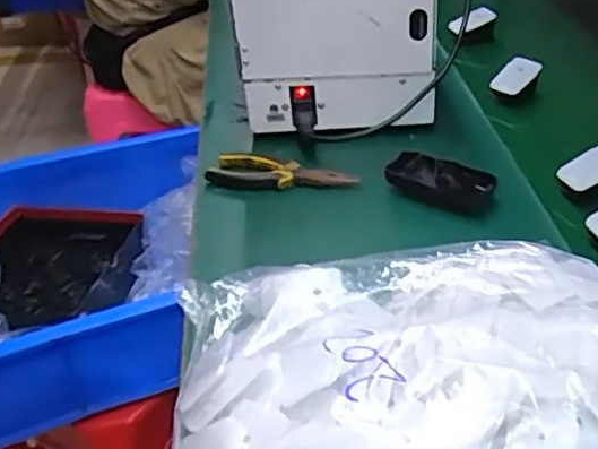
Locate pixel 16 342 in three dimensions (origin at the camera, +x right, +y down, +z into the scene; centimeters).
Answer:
(-30.2, 13.0, 81.7)

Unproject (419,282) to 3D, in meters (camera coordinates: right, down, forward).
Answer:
(0.093, 0.044, 0.518)

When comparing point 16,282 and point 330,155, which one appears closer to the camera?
point 330,155

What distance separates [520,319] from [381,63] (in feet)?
1.312

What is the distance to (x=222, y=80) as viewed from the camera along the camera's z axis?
91.1cm

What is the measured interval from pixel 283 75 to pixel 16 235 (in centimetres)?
48.4

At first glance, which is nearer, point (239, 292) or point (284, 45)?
point (239, 292)

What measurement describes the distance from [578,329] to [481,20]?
0.733 meters

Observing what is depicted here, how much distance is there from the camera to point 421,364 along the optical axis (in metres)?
0.450

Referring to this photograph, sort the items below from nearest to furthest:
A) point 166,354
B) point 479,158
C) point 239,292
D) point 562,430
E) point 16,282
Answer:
1. point 562,430
2. point 239,292
3. point 479,158
4. point 166,354
5. point 16,282

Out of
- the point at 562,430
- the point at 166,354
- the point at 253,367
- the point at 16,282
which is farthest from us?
the point at 16,282

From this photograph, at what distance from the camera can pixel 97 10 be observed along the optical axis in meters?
1.511

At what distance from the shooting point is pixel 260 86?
78.8cm

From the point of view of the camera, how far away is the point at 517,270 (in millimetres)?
497

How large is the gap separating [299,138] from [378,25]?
153 mm

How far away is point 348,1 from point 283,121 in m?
0.154

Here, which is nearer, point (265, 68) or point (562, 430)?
point (562, 430)

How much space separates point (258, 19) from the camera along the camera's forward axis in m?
0.744

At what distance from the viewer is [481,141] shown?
79.9 cm

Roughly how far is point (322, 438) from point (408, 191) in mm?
350

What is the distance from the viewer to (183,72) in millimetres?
1477

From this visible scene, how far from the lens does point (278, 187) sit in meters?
0.730

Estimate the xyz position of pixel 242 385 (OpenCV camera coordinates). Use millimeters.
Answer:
(-35, 105, 463)
